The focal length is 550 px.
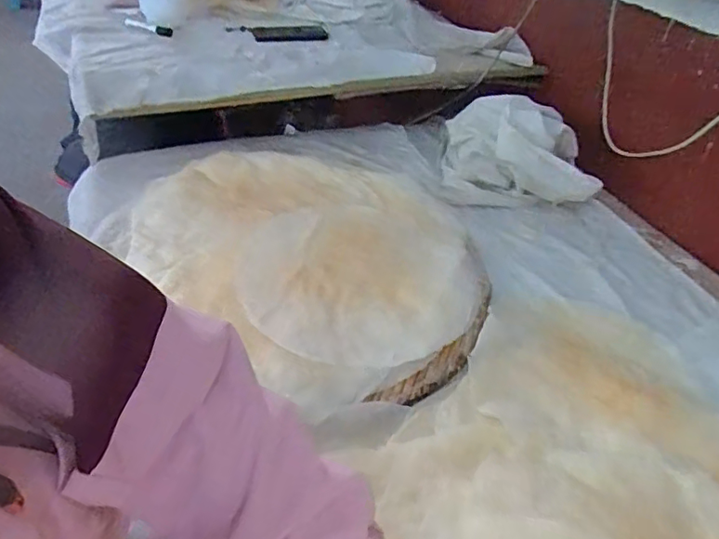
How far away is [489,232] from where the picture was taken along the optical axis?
40.35 inches

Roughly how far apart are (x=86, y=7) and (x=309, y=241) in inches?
34.57

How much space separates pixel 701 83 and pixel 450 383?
73.6 centimetres

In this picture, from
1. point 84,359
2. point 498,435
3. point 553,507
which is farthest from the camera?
point 498,435

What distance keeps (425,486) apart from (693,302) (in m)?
0.59

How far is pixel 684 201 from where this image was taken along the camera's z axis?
102.9 centimetres

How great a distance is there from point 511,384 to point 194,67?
2.873ft

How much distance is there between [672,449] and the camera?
0.66 meters

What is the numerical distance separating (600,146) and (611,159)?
36 mm

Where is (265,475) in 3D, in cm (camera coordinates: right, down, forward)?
(-6.0, 13.0, 34.6)

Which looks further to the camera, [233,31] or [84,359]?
[233,31]

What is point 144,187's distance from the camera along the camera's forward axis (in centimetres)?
101.3

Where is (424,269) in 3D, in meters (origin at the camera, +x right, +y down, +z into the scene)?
(0.108, -0.001, 0.915)

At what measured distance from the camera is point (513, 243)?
39.89 inches

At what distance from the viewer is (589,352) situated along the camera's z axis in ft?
2.62

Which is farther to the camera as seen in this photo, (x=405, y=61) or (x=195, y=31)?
(x=195, y=31)

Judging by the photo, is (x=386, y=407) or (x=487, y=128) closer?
(x=386, y=407)

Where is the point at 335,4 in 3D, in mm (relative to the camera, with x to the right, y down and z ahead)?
(-58, -644, 1330)

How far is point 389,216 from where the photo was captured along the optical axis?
100.2cm

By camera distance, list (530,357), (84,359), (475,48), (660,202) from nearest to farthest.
(84,359) → (530,357) → (660,202) → (475,48)

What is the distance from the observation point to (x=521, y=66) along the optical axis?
125.9 cm

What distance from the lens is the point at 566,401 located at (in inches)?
28.57

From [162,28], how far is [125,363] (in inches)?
43.61
